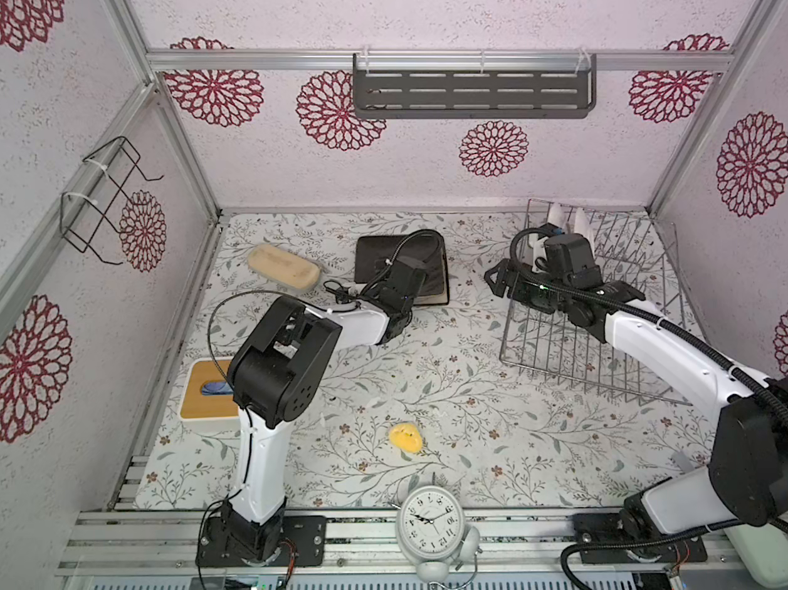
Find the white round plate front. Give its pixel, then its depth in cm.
(556, 212), 100.8 cm
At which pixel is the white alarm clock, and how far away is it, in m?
(430, 530), 0.732 m
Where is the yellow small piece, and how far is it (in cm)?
(406, 436), 84.0 cm
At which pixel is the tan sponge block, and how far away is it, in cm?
(272, 262), 107.6 cm
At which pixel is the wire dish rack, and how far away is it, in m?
(645, 253), 1.150 m
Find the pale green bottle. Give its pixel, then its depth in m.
(768, 555), 0.718 m
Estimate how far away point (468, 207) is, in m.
1.28
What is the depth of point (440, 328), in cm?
101.6
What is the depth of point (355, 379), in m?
0.94
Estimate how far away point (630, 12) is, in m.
0.89
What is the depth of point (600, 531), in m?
0.76
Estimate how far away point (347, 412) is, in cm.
89.6
